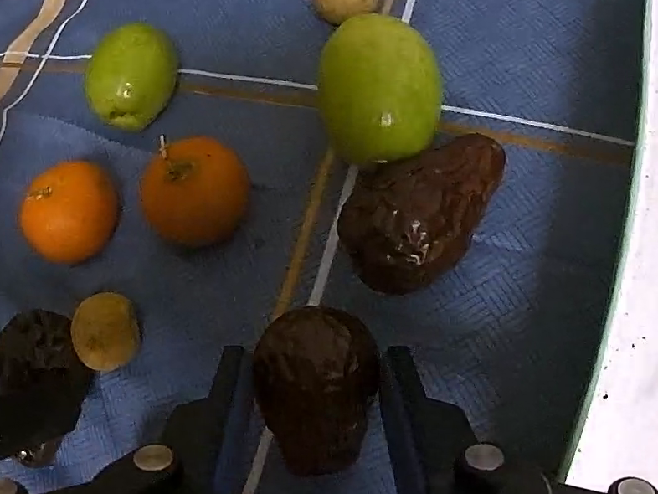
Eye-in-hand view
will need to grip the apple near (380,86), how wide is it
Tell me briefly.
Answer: The breadth of the apple near (380,86) is about 0.04 metres.
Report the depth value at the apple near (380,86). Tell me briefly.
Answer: In this image, the depth of the apple near (380,86) is roughly 0.14 metres.
